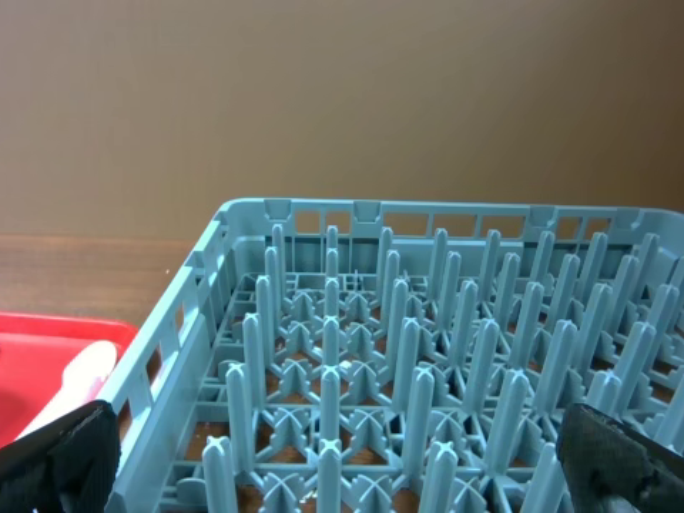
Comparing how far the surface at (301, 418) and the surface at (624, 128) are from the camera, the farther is the surface at (624, 128).
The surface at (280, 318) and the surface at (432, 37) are 14.2 in apart.
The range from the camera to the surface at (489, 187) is 23.5 in.
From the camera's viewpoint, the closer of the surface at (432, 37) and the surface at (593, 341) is the surface at (593, 341).
